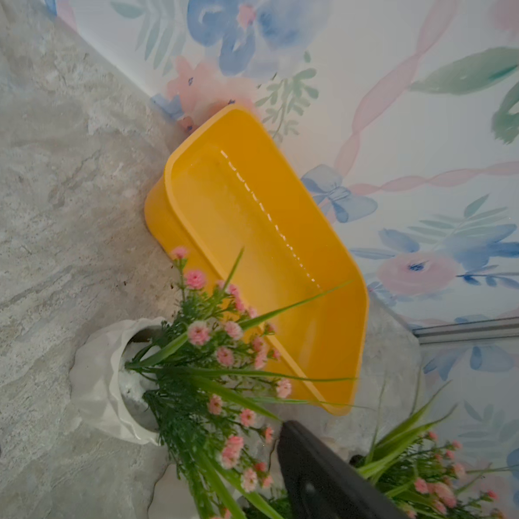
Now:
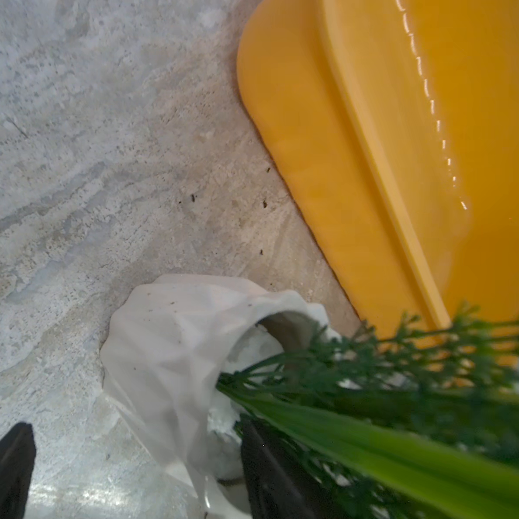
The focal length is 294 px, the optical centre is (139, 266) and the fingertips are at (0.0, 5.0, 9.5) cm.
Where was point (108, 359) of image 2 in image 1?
[73, 379]
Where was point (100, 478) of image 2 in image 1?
[68, 465]
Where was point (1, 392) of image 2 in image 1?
[8, 396]
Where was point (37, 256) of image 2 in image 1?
[34, 315]
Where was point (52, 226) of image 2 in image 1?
[43, 299]
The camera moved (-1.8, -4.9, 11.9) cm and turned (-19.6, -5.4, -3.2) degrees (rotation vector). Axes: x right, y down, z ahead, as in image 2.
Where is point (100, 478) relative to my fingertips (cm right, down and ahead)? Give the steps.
Match in image 1: (68, 465)
Lens distortion: small
Without the rotation = (68, 465) rotated by (19.6, 5.4, 3.2) degrees = (98, 337)
Parallax in y = 337 - 478 = -141 px
Pixels from centre = 337 - 266 = 71 px
Depth = (focal length * move down - pixels from centre * move ahead) / parallax = (294 * (-4.9) - 71 * 11.9) / (-141) = (-1440.6 - 844.9) / (-141) = -2285.5 / (-141) = 16.2 cm
Right of the camera: about -2.2 cm
Down from the camera: about 11.0 cm
From the fingertips = (right, down, depth) - fingertips = (-2.2, 11.0, 16.2) - (0.0, 5.0, 9.5) = (-2.2, 6.0, 6.7) cm
Between the fingers? no
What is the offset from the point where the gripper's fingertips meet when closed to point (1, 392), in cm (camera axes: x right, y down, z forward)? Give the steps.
Match in image 1: (8, 396)
Lens distortion: small
Without the rotation = (8, 396) rotated by (19.6, 5.4, 3.2) degrees = (45, 280)
Parallax in y = 280 - 392 = -112 px
Pixels from centre = 280 - 266 = 14 px
Depth = (focal length * move down - pixels from centre * move ahead) / parallax = (294 * (-4.9) - 14 * 11.9) / (-112) = (-1440.6 - 166.6) / (-112) = -1607.2 / (-112) = 14.3 cm
Right of the camera: about -6.8 cm
Down from the camera: about 5.8 cm
From the fingertips = (right, down, depth) - fingertips = (-6.8, 5.8, 14.3) - (0.0, 5.0, 9.5) = (-6.8, 0.8, 4.8) cm
Between the fingers? no
